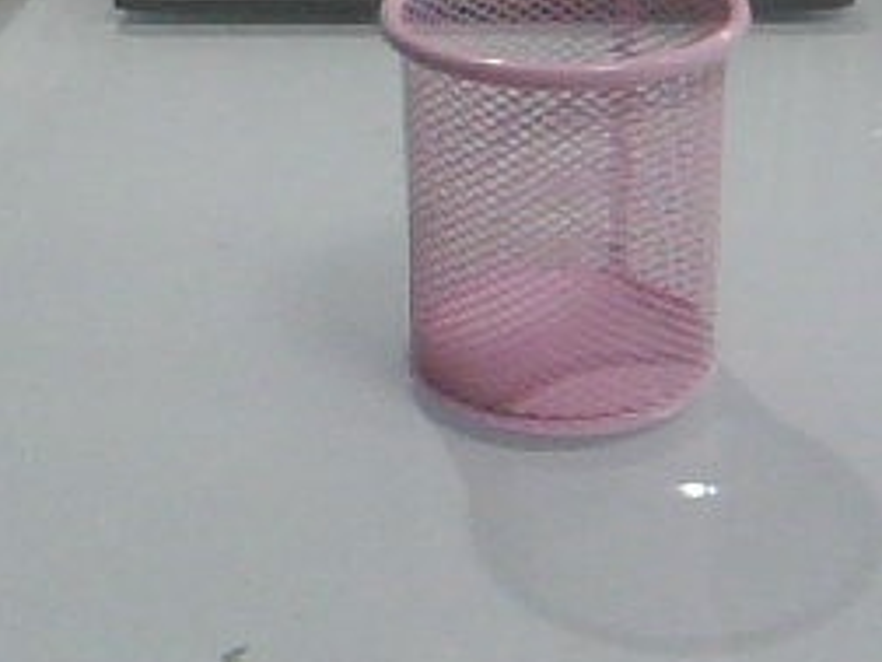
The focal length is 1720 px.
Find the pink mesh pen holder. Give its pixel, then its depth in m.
(568, 110), 0.385 m
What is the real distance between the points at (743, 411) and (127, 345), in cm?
16.9
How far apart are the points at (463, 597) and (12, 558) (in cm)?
10.2
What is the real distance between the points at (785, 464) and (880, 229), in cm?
13.4
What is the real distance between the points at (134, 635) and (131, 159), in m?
0.253
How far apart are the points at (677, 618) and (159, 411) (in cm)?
15.1
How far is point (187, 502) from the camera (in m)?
0.404
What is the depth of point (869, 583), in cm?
37.7
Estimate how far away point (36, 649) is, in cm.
35.7
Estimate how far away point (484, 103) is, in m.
0.389
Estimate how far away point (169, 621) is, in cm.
36.6
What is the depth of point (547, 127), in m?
0.388
